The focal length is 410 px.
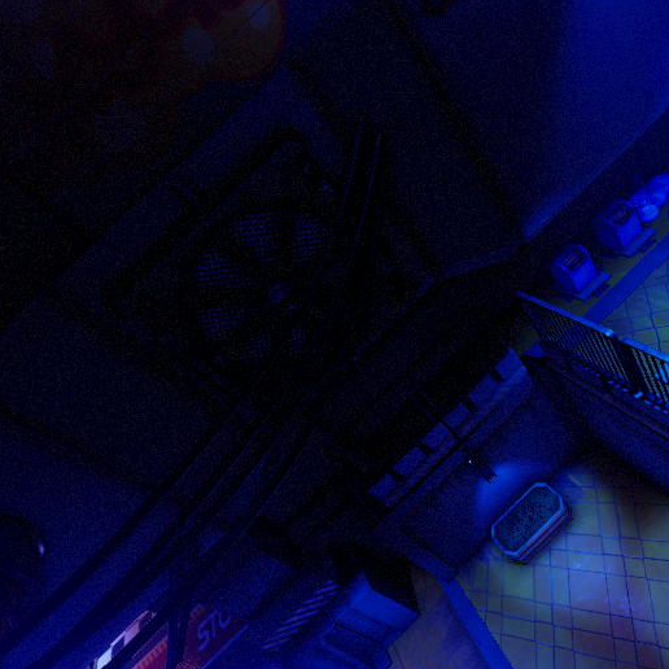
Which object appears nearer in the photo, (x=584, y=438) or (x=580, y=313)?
(x=580, y=313)

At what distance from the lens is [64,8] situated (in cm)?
655

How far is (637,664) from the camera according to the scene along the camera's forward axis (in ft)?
31.6

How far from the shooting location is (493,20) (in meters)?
6.50

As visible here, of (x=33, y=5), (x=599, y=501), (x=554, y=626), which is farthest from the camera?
(x=599, y=501)

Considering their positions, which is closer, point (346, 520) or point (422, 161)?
point (422, 161)

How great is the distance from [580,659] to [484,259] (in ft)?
32.1

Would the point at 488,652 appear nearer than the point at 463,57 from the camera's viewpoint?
No

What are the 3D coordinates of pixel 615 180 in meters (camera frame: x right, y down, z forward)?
(8.35, -4.60, 11.87)

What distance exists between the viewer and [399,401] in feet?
41.0

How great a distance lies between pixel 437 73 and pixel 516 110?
1850mm

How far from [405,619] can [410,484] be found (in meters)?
5.13

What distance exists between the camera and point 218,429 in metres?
5.69

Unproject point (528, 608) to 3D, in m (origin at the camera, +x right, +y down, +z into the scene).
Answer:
(5.22, 7.30, 11.52)

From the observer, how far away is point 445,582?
43.4 feet

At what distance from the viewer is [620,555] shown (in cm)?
1092

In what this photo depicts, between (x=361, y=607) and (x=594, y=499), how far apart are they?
7251 mm

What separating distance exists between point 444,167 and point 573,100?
9.20ft

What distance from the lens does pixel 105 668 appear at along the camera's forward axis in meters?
4.93

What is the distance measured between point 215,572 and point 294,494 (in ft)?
9.24

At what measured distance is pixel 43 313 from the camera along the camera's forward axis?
719 centimetres

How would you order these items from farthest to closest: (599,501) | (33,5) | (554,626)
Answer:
(599,501)
(554,626)
(33,5)

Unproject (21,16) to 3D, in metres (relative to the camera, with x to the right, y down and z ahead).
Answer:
(-5.01, -5.12, 6.44)
